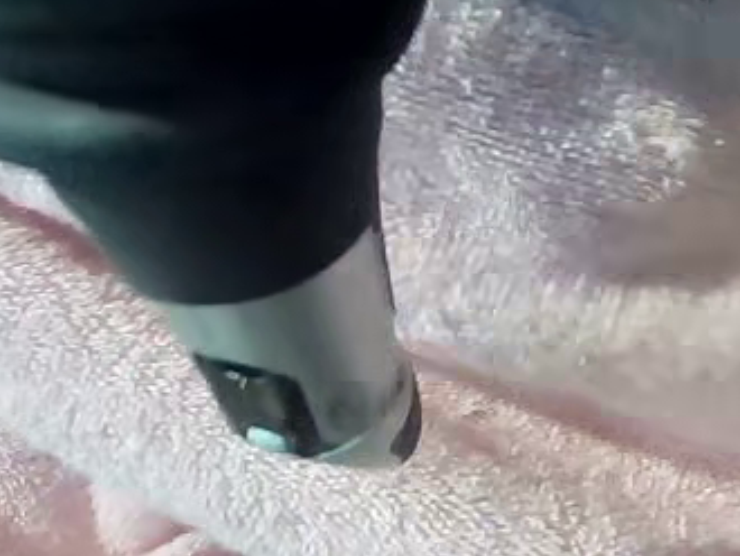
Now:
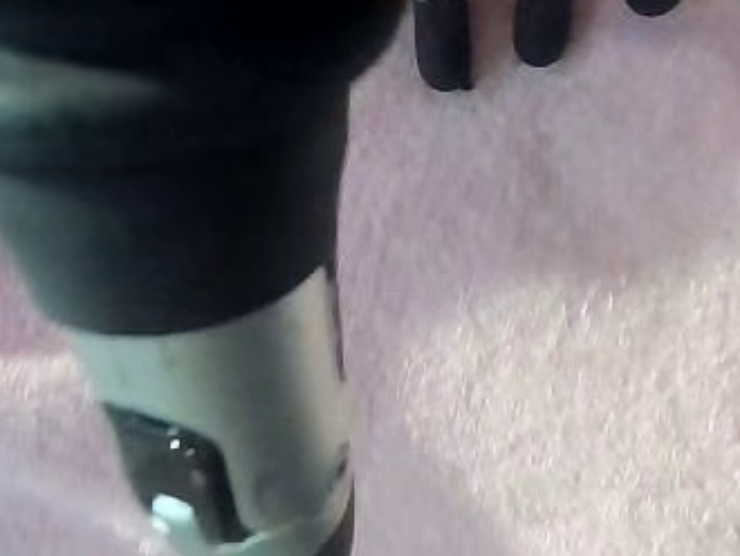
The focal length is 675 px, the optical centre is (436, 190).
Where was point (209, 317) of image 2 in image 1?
on the gripper
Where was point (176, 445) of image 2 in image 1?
on the gripper
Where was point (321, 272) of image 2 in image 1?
on the gripper
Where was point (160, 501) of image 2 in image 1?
on the gripper
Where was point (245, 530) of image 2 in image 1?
on the gripper
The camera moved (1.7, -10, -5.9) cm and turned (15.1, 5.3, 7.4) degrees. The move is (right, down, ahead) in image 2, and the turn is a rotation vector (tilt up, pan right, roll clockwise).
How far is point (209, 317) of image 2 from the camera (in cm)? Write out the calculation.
Same point in image 1: it moves with the camera, so can't triangulate
Depth ≈ 6.2 cm
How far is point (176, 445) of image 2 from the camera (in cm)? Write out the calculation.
Same point in image 1: it moves with the camera, so can't triangulate
Depth ≈ 7.0 cm
